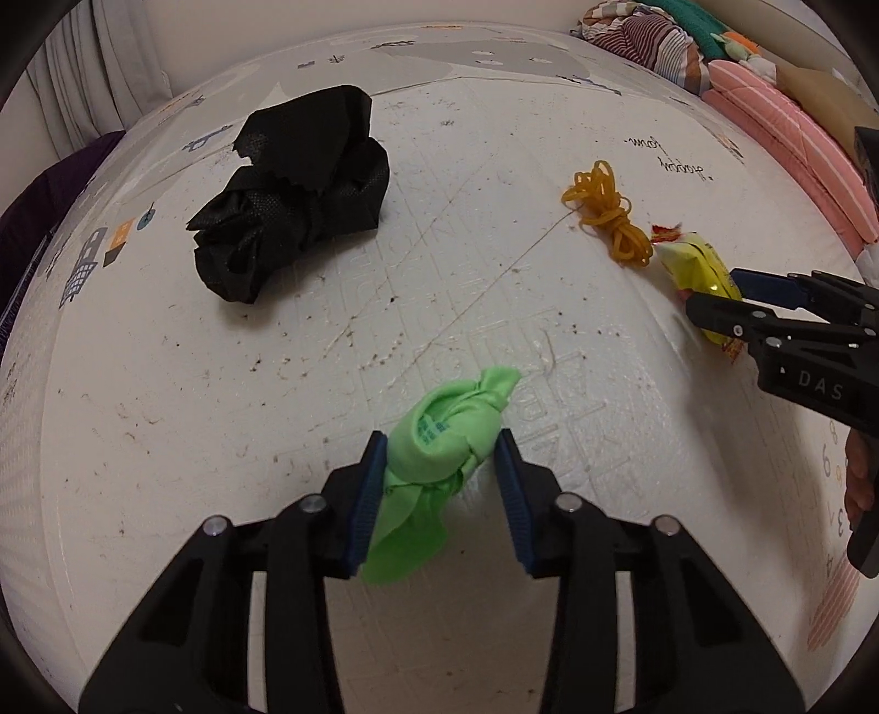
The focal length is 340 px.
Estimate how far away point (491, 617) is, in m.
0.10
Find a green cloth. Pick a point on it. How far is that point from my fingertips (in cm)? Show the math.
Where the fingertips would meet: pixel (440, 444), depth ~ 13.1 cm
Green cloth: pixel (438, 445), depth ~ 9.8 cm
Forward = object depth - fingertip depth = 9.8 - 13.1 = -3.3 cm
Right of the fingertips ~ -0.1 cm
Down from the fingertips ~ -0.9 cm
Straight-line distance = sqrt(forward**2 + right**2 + down**2) = sqrt((-3.3)**2 + (-0.1)**2 + (-0.9)**2) = 3.4 cm
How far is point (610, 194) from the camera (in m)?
0.16
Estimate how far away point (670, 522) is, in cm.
6.2
